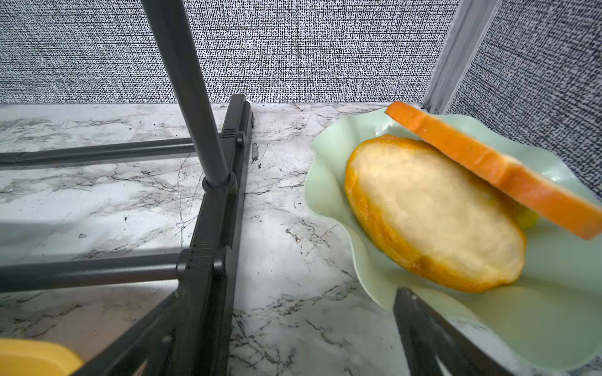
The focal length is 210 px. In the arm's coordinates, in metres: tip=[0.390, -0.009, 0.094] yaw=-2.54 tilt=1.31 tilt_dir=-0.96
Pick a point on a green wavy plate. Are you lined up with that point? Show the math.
Green wavy plate: pixel (542, 314)
Where the gripper would land if it went straight down: (296, 349)
Offset right in the picture ~ 0.134 m
Offset up in the picture ~ 0.005 m
Picture right, in the arm's axes = (cos(yaw), sin(yaw)) = (cos(-2.54), sin(-2.54)) = (-0.824, -0.566)
Picture up, in the arm's axes = (-sin(yaw), cos(yaw)) = (0.566, -0.824)
Move = offset right * picture right + offset up * picture up = 0.134 * (-0.824, -0.566) + 0.005 * (0.566, -0.824) = (-0.108, -0.080) m
Target = tip + move = (0.390, -0.009) + (-0.108, -0.080) = (0.282, -0.089) m
Length of the move = sqrt((-0.108)**2 + (-0.080)**2) = 0.134 m
Lined up (within 0.02 m)? 0.134 >= 0.02, so no
